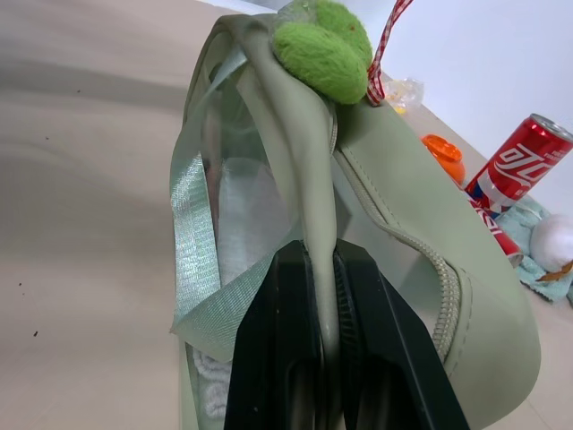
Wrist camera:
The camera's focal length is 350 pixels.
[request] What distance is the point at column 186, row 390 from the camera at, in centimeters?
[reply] About 18.7 centimeters.
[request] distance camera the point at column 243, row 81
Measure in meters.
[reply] Its depth is about 0.158 meters.
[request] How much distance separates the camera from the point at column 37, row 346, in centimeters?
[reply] Roughly 17.7 centimeters from the viewpoint.
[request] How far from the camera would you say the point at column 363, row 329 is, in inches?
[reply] Its depth is about 2.4 inches.
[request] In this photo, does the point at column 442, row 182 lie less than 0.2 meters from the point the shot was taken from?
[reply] yes
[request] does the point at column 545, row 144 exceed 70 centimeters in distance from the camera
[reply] no
